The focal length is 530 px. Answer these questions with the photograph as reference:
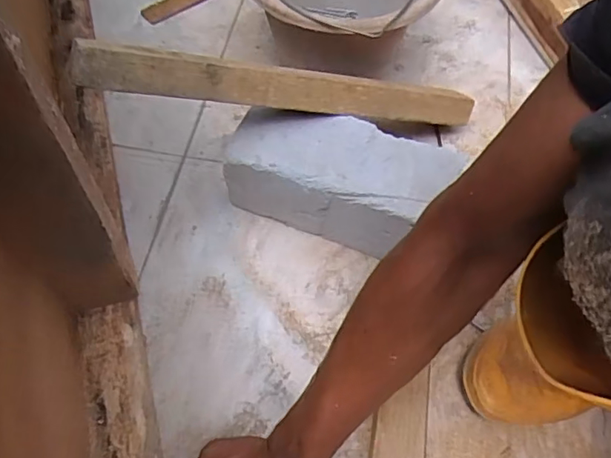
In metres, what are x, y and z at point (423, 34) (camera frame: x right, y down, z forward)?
(0.169, -0.279, 0.752)

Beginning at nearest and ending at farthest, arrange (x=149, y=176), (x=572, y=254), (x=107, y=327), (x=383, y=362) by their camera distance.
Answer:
(x=572, y=254)
(x=383, y=362)
(x=107, y=327)
(x=149, y=176)

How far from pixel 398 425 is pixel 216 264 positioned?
0.834 feet

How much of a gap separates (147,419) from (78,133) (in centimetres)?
35.8

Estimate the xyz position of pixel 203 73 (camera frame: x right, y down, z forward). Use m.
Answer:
(-0.091, -0.139, 0.479)

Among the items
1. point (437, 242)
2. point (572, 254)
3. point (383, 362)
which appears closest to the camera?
point (572, 254)

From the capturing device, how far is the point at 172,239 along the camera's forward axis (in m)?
0.61

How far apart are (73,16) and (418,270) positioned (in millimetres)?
646

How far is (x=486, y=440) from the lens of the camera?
504mm

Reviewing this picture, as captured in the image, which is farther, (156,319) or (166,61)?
(156,319)

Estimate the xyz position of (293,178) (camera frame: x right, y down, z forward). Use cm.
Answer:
(-1.2, -5.1, 53.3)

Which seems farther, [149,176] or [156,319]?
[149,176]

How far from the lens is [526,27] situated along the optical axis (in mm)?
753

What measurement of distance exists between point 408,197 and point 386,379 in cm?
19.5

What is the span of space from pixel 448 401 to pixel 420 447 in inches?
2.60

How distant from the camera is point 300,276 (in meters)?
0.58

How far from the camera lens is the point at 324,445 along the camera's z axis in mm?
414

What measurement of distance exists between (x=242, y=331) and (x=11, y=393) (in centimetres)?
23.0

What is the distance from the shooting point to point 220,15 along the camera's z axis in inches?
30.31

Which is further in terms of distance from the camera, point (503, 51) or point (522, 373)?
point (503, 51)

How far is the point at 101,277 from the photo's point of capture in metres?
0.47

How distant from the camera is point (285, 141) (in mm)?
546

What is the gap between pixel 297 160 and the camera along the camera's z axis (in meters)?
0.54
